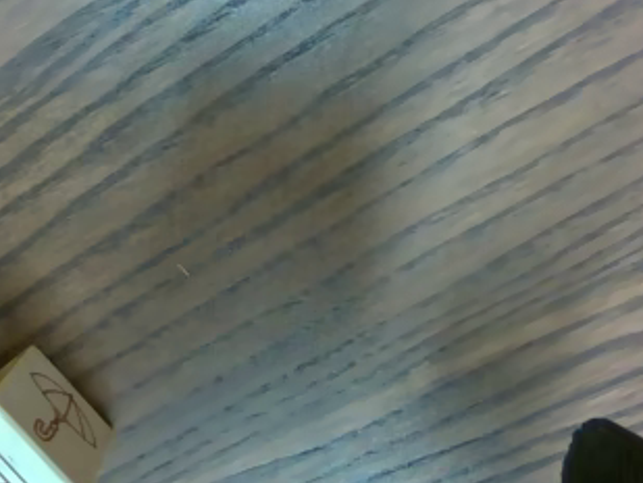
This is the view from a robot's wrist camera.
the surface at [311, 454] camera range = 17.2 centimetres
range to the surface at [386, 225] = 16.1 centimetres
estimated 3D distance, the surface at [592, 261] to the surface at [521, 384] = 3.4 centimetres
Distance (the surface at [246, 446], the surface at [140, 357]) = 3.5 centimetres
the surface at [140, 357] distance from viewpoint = 16.1 centimetres
